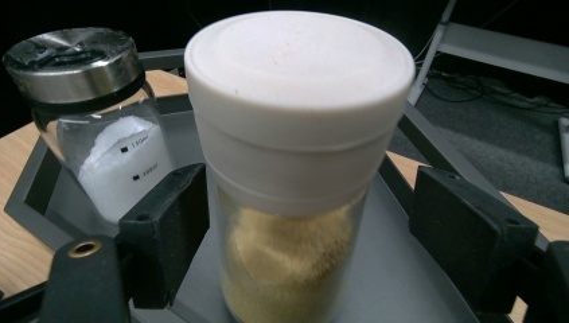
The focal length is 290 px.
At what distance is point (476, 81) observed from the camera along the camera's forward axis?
1695 millimetres

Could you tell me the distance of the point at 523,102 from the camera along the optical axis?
1600mm

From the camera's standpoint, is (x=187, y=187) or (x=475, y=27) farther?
(x=475, y=27)

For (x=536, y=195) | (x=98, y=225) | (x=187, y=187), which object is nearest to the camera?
(x=187, y=187)

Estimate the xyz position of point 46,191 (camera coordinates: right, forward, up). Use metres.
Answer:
(-0.167, 0.202, -0.021)

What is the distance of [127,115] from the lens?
0.152 m

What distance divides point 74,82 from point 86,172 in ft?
0.174

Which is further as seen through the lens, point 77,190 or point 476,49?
point 476,49

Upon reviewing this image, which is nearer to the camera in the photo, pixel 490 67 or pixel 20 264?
pixel 20 264

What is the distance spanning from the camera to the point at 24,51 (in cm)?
13.6

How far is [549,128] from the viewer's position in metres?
1.473

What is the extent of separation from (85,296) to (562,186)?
1.650m

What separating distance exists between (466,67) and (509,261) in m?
2.032

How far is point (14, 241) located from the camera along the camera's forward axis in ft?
1.022

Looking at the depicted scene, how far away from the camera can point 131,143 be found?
15.8 centimetres

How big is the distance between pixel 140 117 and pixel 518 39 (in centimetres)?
170.7

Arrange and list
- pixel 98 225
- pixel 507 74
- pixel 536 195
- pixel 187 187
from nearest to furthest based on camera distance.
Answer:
pixel 187 187 < pixel 98 225 < pixel 536 195 < pixel 507 74

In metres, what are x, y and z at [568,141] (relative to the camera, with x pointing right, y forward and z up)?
(1.280, 1.318, 0.088)

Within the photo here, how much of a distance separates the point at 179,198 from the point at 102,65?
9.5 cm

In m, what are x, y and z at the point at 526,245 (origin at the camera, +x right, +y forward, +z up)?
(0.054, 0.065, -0.019)

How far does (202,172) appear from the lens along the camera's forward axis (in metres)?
0.092

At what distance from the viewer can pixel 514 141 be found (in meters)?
1.388

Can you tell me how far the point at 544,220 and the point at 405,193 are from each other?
231mm
